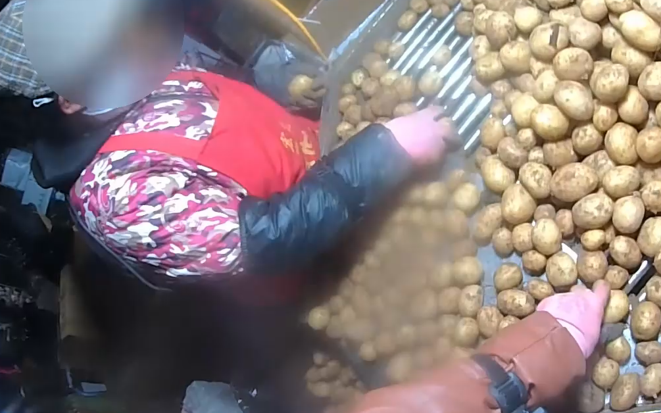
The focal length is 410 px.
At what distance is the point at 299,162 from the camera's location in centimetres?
74.6

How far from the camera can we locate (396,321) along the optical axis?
0.696 metres

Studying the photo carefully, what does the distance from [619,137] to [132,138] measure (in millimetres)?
695

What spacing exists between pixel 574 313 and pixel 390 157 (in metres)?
0.343

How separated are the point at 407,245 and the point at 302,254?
0.212m

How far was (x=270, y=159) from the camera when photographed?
0.678 metres

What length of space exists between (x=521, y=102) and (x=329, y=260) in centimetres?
47.7

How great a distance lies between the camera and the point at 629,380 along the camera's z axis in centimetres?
40.1

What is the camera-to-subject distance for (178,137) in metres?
0.567

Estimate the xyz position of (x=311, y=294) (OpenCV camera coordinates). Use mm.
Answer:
(-43, 185, 853)

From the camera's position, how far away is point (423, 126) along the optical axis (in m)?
0.646

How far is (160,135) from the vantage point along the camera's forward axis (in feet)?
1.831

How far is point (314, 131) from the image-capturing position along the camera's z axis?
0.894m

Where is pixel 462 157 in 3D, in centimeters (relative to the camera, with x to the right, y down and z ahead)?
(23.6, -9.1, 70.2)

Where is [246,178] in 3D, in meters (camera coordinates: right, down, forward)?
(-0.136, -0.046, 0.636)

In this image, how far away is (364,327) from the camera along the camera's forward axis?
0.747m
